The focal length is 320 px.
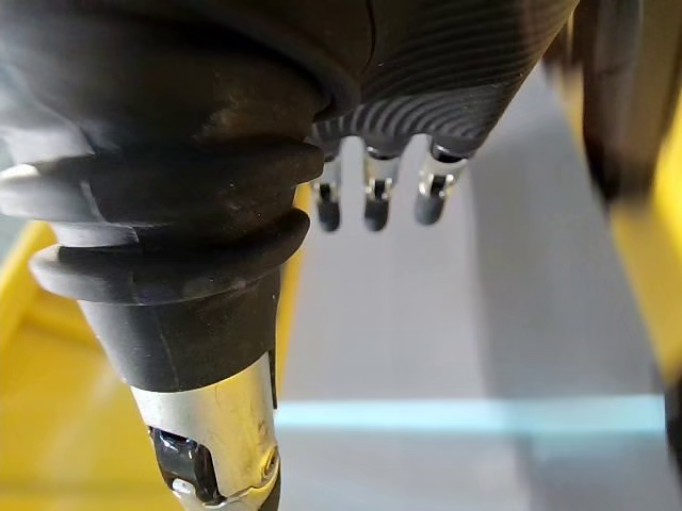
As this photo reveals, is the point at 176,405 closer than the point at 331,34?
No

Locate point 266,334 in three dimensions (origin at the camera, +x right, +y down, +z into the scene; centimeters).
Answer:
(-1.8, 1.8, 8.6)

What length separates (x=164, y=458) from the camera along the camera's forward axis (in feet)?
0.310

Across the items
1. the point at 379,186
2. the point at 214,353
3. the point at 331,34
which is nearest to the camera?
the point at 331,34

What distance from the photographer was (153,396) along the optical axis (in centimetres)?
8.2

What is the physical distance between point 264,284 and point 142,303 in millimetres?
26

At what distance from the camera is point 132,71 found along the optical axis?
4.4 centimetres

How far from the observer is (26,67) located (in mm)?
43

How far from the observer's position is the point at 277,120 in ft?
0.200

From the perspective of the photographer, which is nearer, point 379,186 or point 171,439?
point 171,439

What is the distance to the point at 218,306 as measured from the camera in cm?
7.0

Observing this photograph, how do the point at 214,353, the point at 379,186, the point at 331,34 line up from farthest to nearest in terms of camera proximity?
the point at 379,186 → the point at 214,353 → the point at 331,34

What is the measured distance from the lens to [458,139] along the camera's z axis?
0.409ft

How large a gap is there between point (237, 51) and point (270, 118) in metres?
0.012

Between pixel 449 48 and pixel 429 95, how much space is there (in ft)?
0.056

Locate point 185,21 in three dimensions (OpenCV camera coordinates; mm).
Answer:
(-21, -34, 45)

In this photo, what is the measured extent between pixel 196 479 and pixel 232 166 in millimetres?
97

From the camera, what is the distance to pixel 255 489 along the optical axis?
112 mm

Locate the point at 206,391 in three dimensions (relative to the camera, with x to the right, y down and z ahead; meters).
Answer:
(-0.033, 0.032, 0.083)

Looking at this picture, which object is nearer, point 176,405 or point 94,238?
point 94,238

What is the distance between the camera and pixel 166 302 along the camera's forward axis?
2.37 inches

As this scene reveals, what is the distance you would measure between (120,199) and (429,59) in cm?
7.4
